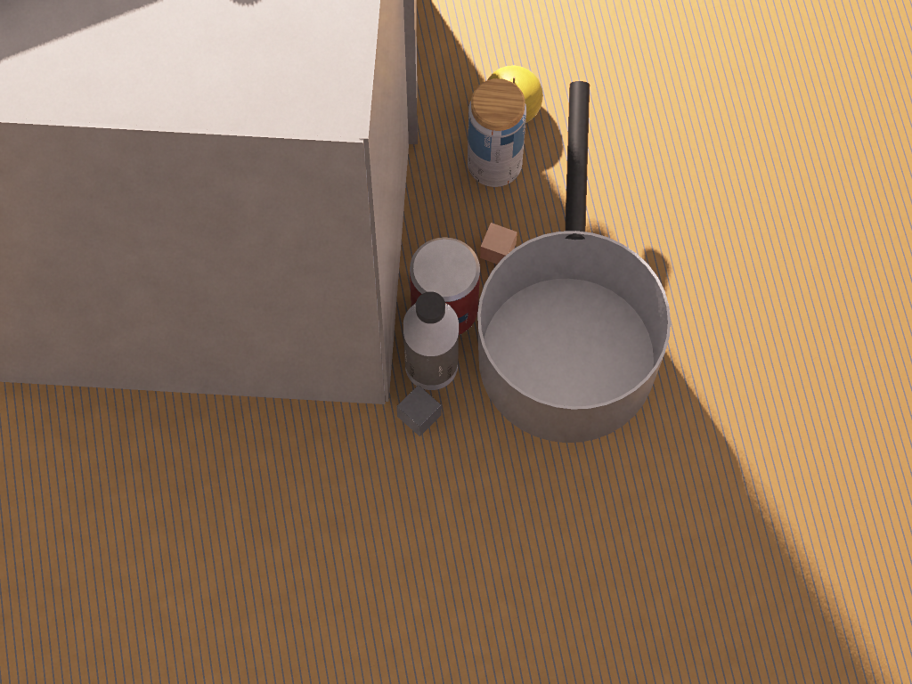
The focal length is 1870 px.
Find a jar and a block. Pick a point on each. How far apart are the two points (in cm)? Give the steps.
Jar: at (496, 132), depth ≈ 200.2 cm
Block: at (419, 411), depth ≈ 198.7 cm
Gap across the image ≈ 30.9 cm
Depth gap = 200.2 - 198.7 = 1.5 cm
Total distance = √(gap across the image² + depth gap²) = √(30.9² + 1.5²) = 30.9 cm
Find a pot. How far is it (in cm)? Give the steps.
Location: (572, 320)
Opposite edges: (523, 243), (668, 304)
Apparent size = √((668 - 523)² + (304 - 243)²) = 157 px
True size ≈ 16.6 cm
Distance from the camera = focal length · true size / apparent size = 1870 · 16.6 / 157 = 197.7 cm
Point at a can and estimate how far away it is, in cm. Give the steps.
Location: (448, 277)
Opposite edges: (411, 286), (478, 286)
Apparent size = 478 - 411 = 67 px
True size ≈ 7.1 cm
Distance from the camera = focal length · true size / apparent size = 1870 · 7.1 / 67 = 198.2 cm
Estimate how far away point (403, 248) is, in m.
2.094
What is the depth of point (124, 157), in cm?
151.4
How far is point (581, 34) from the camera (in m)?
2.198
